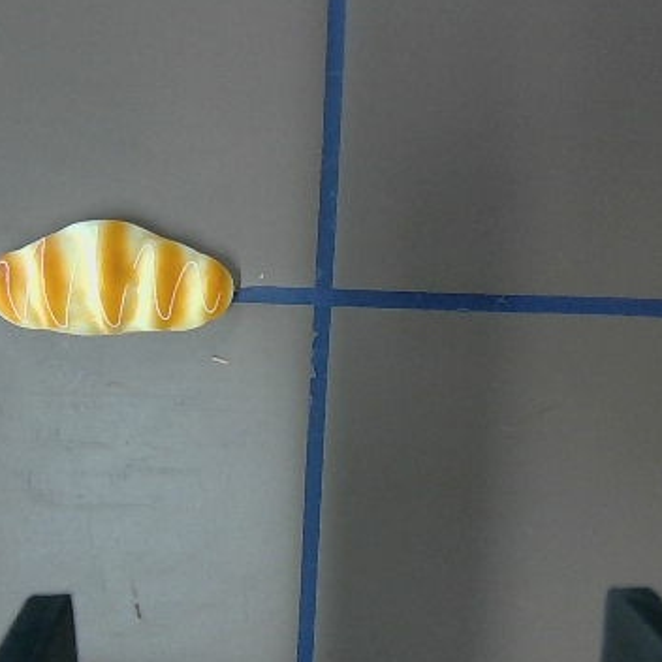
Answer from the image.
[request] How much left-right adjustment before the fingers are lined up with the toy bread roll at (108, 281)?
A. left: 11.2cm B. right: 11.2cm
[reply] A
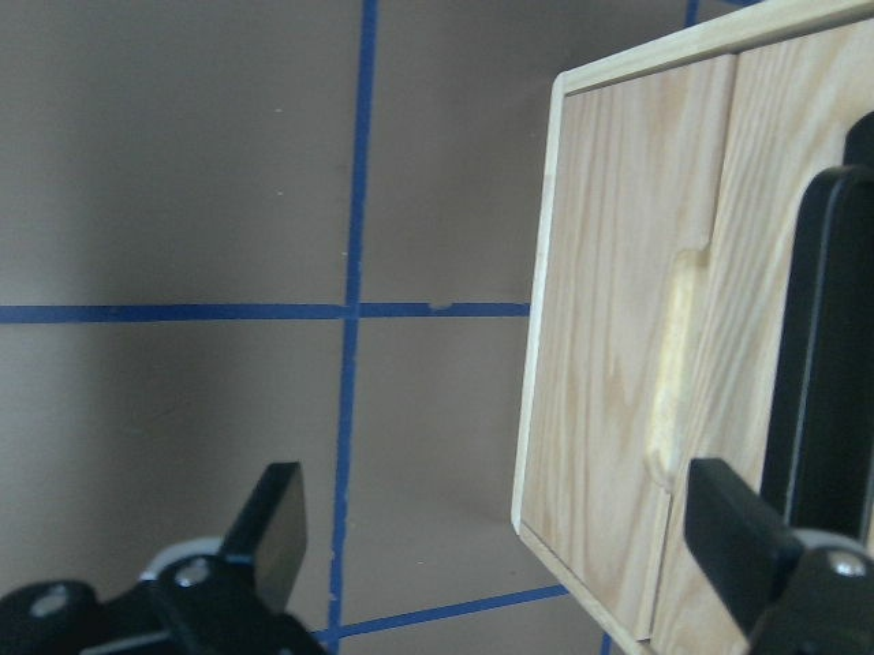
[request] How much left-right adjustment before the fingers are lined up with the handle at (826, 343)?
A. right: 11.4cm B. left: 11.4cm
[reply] A
